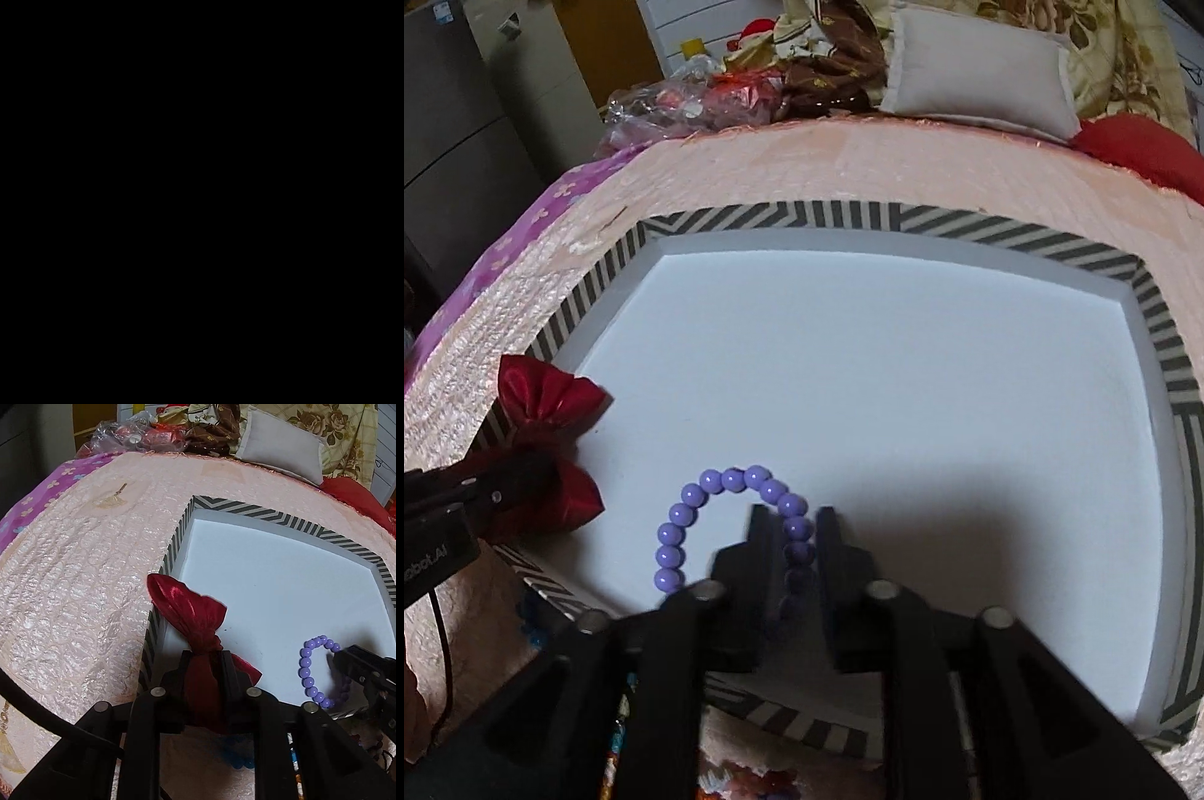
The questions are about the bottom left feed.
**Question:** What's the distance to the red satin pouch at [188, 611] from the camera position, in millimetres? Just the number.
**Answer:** 118

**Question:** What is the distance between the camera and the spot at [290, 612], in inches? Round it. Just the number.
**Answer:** 7

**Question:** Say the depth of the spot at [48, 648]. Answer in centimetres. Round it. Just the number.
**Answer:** 13

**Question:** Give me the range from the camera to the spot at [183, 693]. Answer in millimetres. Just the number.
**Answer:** 79

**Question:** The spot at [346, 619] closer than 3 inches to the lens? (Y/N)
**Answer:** N

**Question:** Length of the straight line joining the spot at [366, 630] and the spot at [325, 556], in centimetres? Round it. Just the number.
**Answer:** 12

